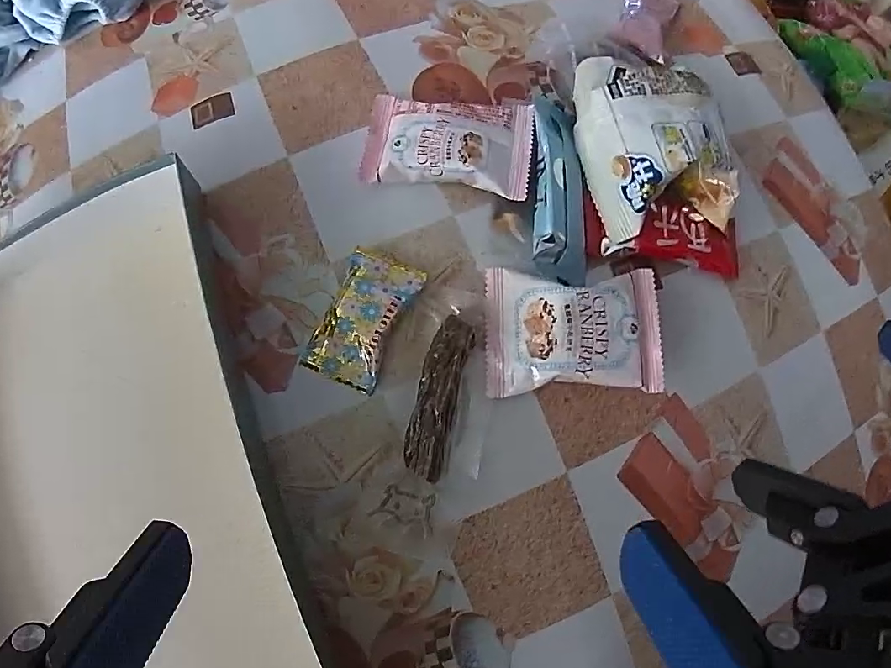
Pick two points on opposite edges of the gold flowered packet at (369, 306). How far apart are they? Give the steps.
Physical span ~ 6.1 cm
Endpoints: (333, 380), (393, 257)
Span in the image = sqrt((393 - 333)**2 + (380 - 257)**2) = 137 px
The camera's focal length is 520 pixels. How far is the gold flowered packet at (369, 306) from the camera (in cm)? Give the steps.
Distance from the camera = focal length * physical span / span in the image = 520 * 6.1 / 137 = 23.2 cm
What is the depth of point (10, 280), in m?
0.230
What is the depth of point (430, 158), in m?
0.222
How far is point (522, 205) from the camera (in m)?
0.226
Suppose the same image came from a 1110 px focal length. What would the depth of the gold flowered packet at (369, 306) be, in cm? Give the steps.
Distance from the camera = focal length * physical span / span in the image = 1110 * 6.1 / 137 = 49.4 cm
